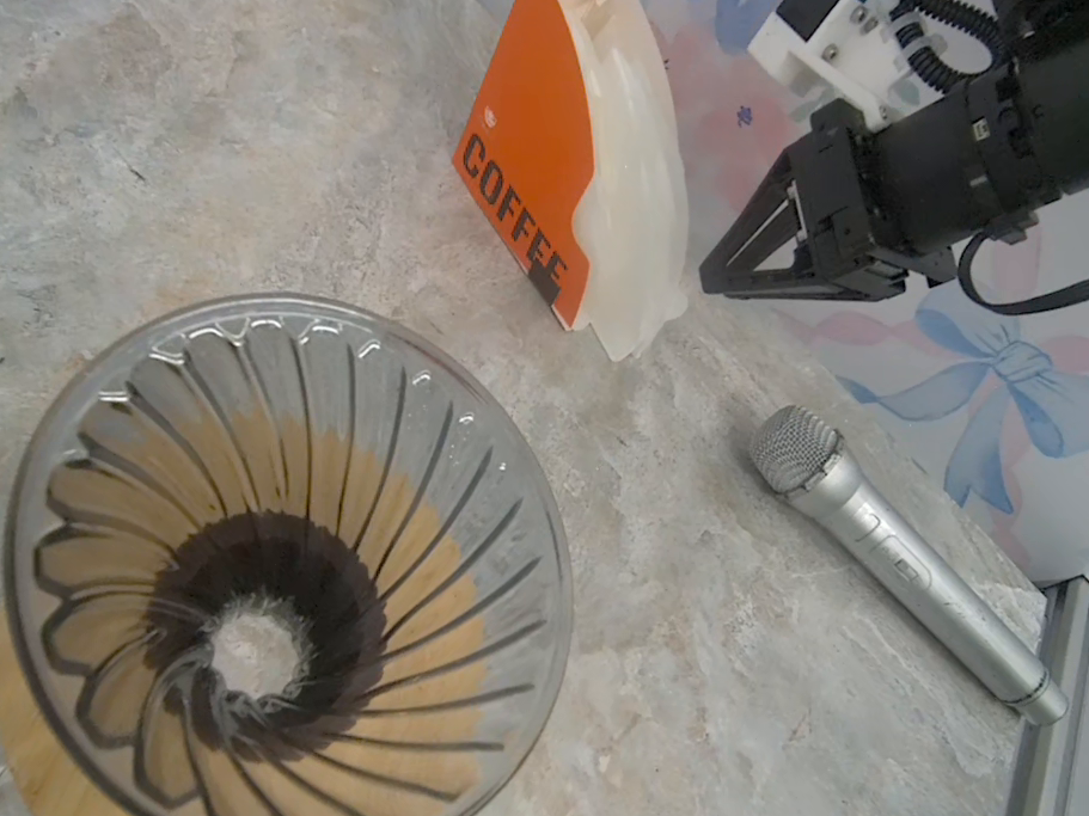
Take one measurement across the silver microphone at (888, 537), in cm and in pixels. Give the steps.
Actual size ≈ 23.4 cm
Edges: (765, 423), (1067, 702)
Size in the image = sqrt((1067 - 765)^2 + (702 - 423)^2) = 411 px
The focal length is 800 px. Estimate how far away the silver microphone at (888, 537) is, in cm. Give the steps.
Depth = focal length * actual size / size in the image = 800 * 23.4 / 411 = 45.5 cm
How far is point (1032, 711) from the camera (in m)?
0.475
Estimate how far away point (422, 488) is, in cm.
20.2
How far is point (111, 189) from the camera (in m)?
0.386
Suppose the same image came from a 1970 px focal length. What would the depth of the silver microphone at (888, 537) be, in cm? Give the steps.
Depth = focal length * actual size / size in the image = 1970 * 23.4 / 411 = 112.2 cm
